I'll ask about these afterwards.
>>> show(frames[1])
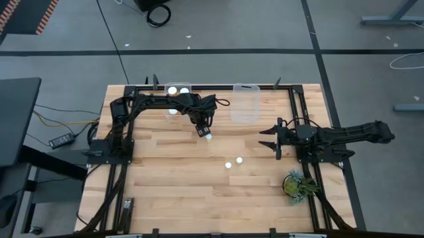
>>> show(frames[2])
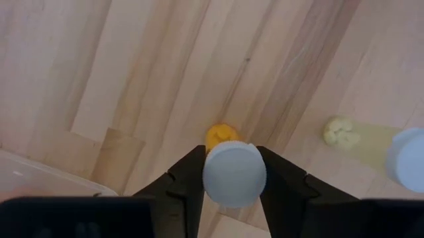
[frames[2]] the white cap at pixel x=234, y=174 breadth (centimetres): 2.4
